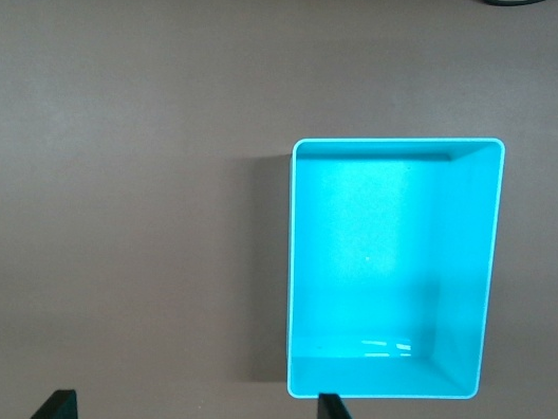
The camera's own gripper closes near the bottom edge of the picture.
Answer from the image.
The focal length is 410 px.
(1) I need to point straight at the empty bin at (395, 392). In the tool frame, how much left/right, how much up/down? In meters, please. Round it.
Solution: Right: 0.23 meters, down: 0.16 meters.
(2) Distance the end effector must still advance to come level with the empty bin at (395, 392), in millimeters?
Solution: Approximately 334 millimeters.
